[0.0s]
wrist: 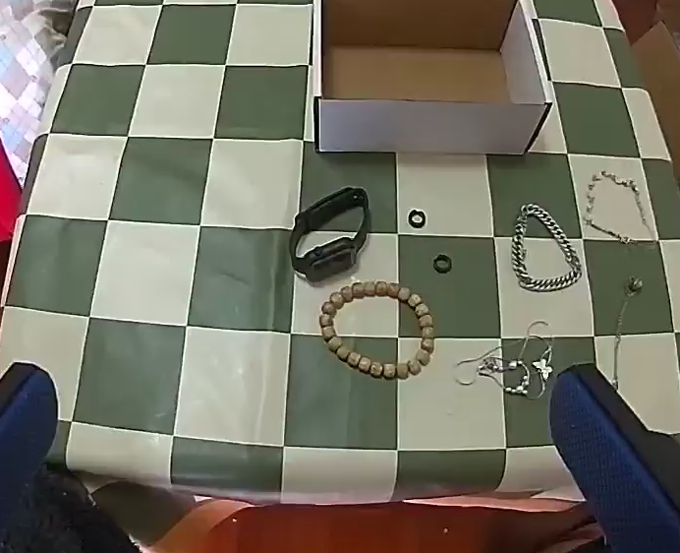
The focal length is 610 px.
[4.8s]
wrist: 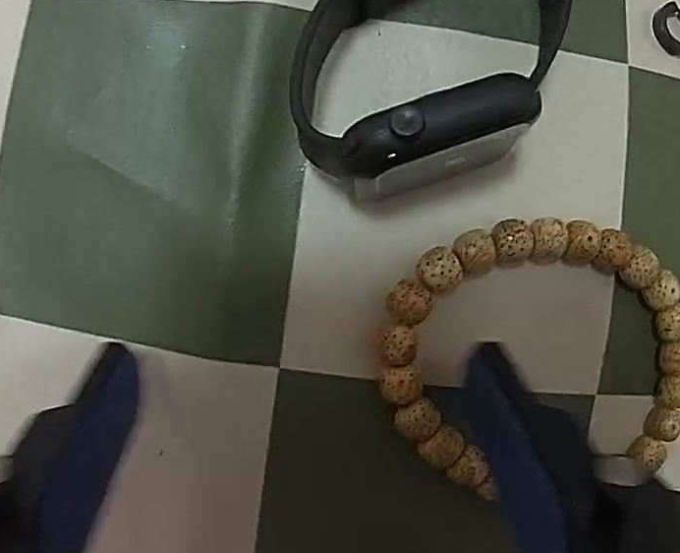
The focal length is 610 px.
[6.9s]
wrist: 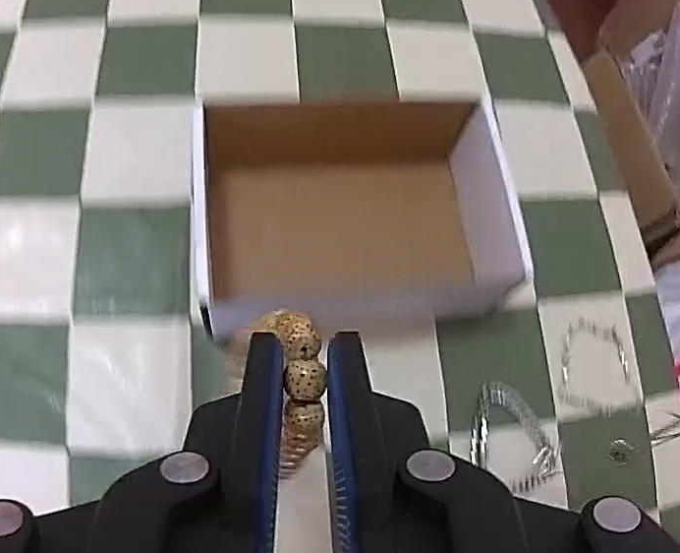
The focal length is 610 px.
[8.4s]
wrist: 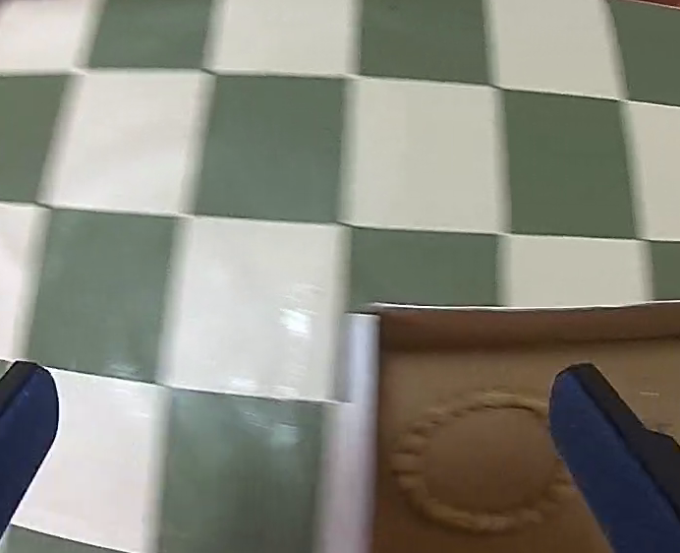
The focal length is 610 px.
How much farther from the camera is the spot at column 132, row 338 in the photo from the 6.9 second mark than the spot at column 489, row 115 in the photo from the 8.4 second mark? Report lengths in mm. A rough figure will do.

54mm

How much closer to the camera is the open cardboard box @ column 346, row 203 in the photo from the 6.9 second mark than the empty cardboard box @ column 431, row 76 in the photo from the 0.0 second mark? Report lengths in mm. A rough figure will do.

114mm

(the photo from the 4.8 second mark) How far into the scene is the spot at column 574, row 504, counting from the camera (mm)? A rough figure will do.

Approximately 78mm

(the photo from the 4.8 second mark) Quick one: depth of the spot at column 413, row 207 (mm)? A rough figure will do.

Approximately 132mm

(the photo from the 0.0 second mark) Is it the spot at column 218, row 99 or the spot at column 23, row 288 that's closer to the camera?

The spot at column 23, row 288

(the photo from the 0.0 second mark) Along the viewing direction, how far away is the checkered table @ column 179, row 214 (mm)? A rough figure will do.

Approximately 461mm

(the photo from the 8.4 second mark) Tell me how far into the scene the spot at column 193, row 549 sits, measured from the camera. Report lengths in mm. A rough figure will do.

Approximately 247mm

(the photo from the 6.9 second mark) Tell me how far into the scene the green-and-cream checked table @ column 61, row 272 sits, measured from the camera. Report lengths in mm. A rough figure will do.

Approximately 356mm

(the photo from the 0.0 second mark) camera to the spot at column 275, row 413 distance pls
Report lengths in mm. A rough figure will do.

Approximately 410mm

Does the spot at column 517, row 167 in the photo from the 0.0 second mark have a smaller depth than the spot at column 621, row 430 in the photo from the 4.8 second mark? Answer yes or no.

No

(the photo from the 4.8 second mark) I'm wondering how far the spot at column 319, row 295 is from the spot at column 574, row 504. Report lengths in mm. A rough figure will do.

Approximately 72mm

